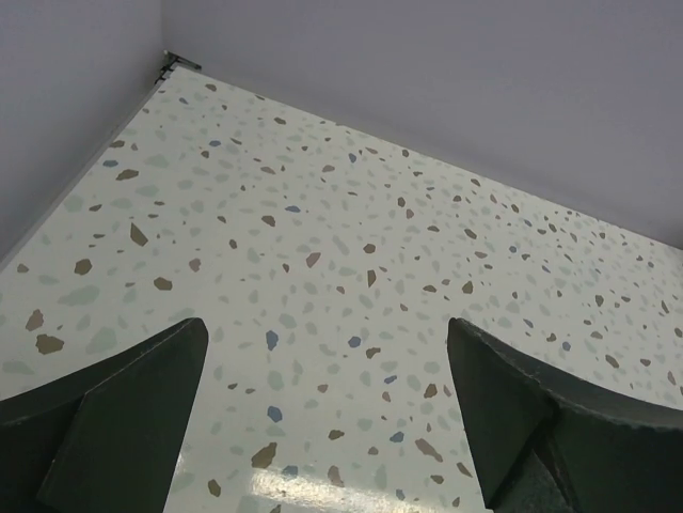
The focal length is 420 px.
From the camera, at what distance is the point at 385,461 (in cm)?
38.4

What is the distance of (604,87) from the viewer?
60.5 centimetres

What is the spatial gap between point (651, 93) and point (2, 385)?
0.844 meters

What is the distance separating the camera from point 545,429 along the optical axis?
78 mm

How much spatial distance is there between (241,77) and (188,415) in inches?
25.66

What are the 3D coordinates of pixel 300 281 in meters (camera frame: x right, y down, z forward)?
(-0.054, 0.024, 0.471)

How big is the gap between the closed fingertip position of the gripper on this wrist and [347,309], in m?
0.323

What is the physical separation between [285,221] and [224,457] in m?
0.275

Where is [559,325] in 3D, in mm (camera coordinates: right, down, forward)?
(286, 88, 559)

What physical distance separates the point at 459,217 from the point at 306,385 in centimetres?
35.8

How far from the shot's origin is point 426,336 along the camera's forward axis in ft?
1.578

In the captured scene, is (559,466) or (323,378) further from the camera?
(323,378)

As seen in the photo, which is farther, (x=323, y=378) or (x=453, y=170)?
(x=453, y=170)

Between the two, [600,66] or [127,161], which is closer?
[127,161]

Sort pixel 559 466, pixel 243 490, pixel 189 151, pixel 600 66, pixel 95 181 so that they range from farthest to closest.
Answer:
pixel 600 66 → pixel 189 151 → pixel 95 181 → pixel 243 490 → pixel 559 466

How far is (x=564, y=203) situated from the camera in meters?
0.771

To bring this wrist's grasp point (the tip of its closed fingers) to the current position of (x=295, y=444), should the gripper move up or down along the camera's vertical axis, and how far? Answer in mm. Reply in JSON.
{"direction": "down", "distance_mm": 139}

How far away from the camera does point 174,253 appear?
442 millimetres

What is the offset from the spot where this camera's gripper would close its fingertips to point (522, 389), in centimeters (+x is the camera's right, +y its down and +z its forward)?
(4.5, 0.3, -6.1)

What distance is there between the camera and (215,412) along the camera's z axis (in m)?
0.364

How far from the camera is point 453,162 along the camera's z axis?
73.5 cm

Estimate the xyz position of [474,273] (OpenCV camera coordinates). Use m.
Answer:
(0.172, 0.018, 0.568)

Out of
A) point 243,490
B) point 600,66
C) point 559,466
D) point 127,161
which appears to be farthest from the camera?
point 600,66

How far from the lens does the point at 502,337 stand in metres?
0.515

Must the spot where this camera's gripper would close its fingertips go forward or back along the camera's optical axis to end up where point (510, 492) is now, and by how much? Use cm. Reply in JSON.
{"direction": "back", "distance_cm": 5.4}

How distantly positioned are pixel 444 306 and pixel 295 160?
0.940 feet

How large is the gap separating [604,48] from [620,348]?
0.414 meters
